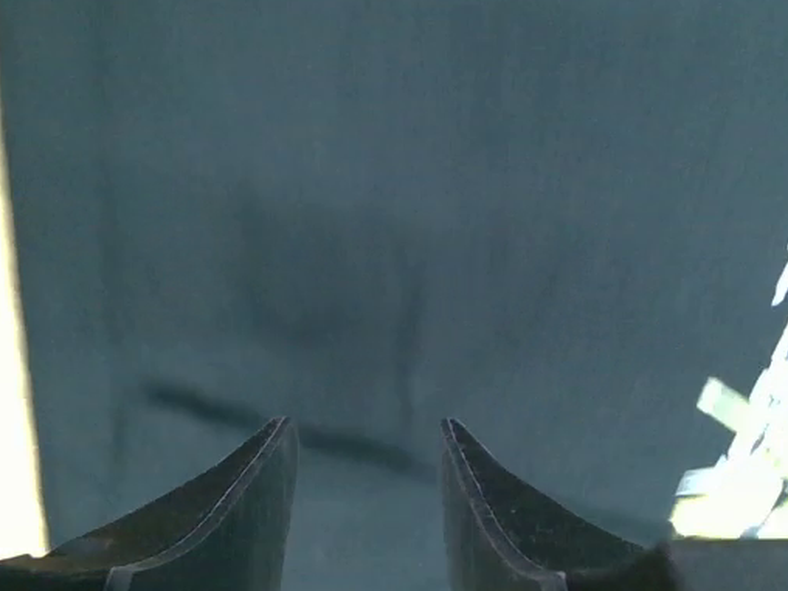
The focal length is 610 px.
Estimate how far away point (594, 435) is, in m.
0.20
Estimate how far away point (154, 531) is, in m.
0.08
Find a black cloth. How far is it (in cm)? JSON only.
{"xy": [366, 208], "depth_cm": 16.7}
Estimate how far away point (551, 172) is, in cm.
16.4
